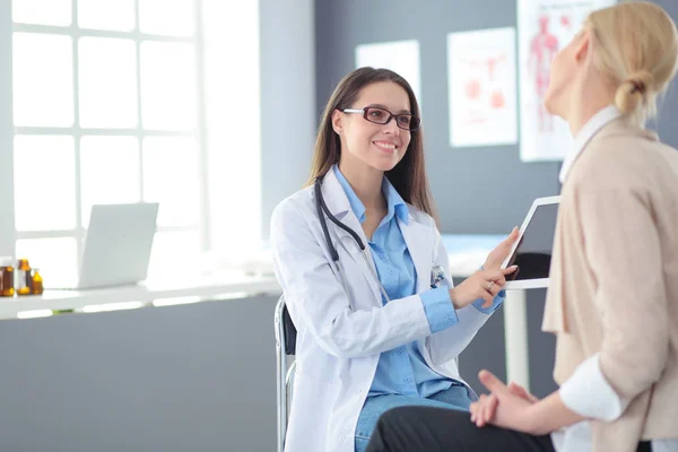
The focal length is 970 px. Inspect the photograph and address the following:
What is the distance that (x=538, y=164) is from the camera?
486 cm

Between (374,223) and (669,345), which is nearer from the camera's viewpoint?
(669,345)

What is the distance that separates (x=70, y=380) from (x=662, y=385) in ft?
6.82

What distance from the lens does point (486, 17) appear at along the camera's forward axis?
503 cm

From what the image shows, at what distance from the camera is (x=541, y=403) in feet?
4.58

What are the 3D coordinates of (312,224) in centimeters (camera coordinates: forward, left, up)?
(220, 6, 0)

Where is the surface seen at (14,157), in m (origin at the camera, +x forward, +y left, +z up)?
(4.55, 1.53, 0.32)

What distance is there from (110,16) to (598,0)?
2.46 meters

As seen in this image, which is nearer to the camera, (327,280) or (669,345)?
(669,345)

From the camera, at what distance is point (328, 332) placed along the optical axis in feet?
6.66

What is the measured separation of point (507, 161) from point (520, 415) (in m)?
3.62

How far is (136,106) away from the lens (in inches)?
202

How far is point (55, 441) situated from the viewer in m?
2.90

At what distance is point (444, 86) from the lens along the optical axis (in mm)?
5188

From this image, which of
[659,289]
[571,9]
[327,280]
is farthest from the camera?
[571,9]

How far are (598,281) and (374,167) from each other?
1.10m

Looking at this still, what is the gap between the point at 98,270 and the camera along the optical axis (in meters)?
3.15

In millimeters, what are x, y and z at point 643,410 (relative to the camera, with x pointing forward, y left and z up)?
(1319, -416, -253)

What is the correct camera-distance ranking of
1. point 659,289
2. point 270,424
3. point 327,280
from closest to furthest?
point 659,289
point 327,280
point 270,424

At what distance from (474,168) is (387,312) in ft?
10.4

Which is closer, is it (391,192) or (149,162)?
(391,192)

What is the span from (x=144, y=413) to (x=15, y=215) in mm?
1755

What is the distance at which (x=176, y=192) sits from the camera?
5.33 m
